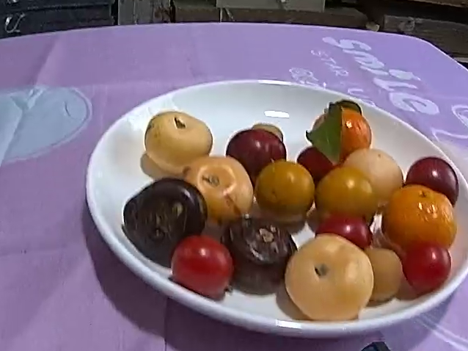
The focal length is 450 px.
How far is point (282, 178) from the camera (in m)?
0.26
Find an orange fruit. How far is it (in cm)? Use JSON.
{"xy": [416, 214], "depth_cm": 22.9}
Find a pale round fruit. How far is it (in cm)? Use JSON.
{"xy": [330, 274], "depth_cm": 20.4}
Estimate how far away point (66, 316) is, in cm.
23.5
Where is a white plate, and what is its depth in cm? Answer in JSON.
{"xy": [229, 105], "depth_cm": 36.7}
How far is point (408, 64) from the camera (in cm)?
55.0
